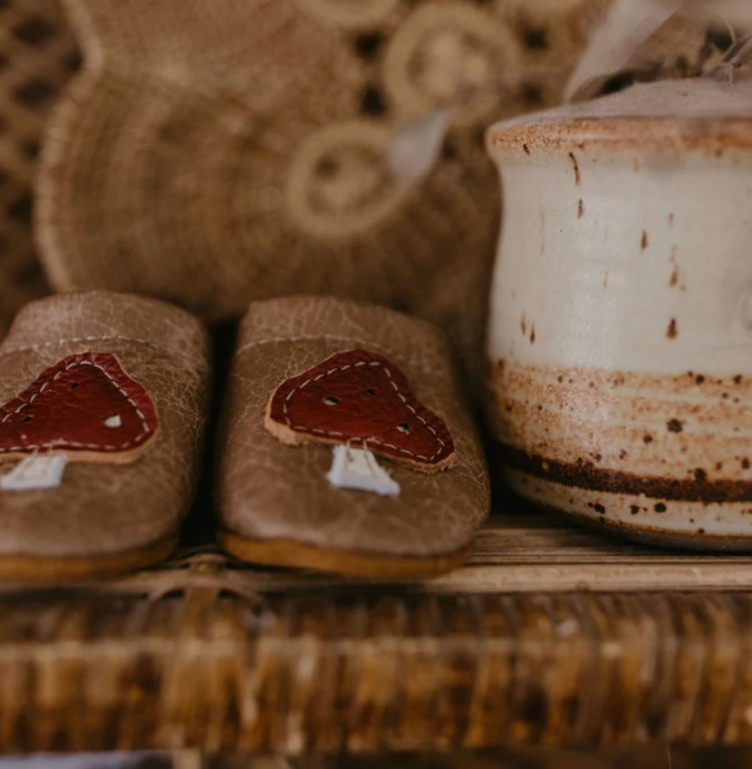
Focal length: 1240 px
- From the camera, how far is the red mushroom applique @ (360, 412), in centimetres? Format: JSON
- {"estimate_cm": 28.2}
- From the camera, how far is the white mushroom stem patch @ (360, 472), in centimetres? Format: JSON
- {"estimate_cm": 26.6}
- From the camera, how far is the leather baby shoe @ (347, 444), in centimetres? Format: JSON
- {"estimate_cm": 27.4}
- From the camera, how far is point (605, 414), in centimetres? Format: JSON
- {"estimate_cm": 28.3}
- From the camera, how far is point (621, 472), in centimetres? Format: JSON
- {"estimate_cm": 28.4}
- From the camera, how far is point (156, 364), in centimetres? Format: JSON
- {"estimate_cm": 29.8}
